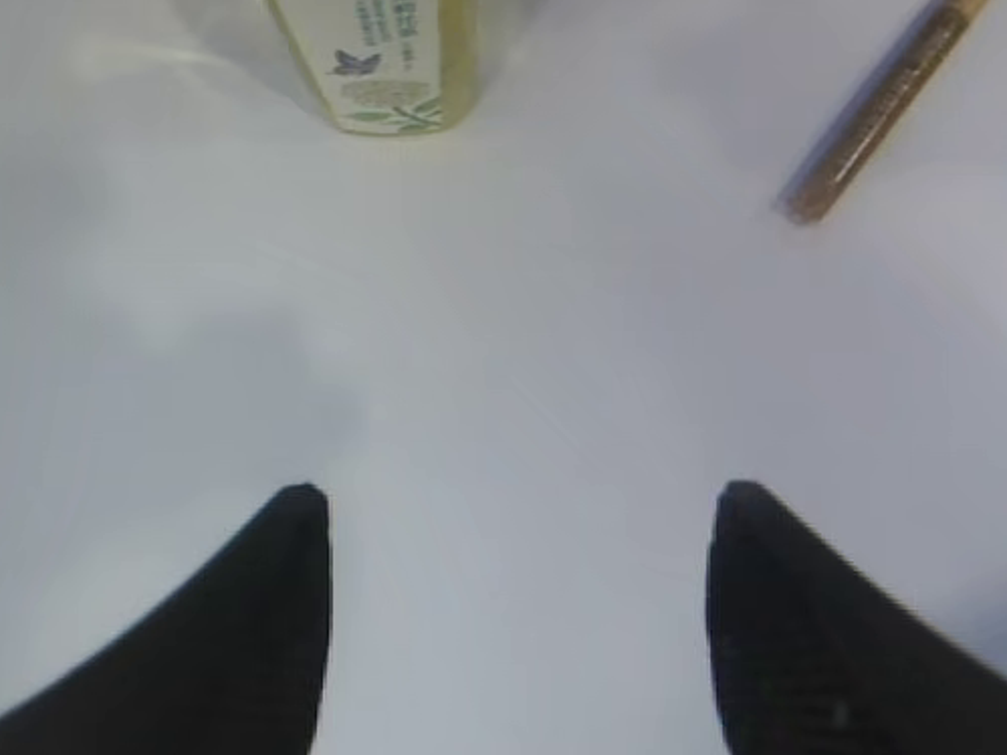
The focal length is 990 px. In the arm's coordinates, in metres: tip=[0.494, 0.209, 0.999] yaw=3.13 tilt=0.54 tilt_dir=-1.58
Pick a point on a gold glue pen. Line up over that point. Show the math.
Gold glue pen: pixel (899, 85)
Going straight down, the gripper lands at: (505, 491)
Error right in the picture ~ 0.142 m
Error up in the picture ~ 0.148 m
Picture right, in the arm's axes = (cos(yaw), sin(yaw)) = (cos(3.13), sin(3.13)) = (-1.000, 0.012)
Picture up, in the arm's axes = (-sin(yaw), cos(yaw)) = (-0.012, -1.000)
Move = error right * picture right + error up * picture up = 0.142 * (-1.000, 0.012) + 0.148 * (-0.012, -1.000) = (-0.144, -0.146) m
Goal = tip + move = (0.494, 0.209) + (-0.144, -0.146) = (0.350, 0.063) m
Length of the move = sqrt((-0.144)**2 + (-0.146)**2) = 0.205 m
Lined up already (within 0.02 m)? 0.205 >= 0.02, so no
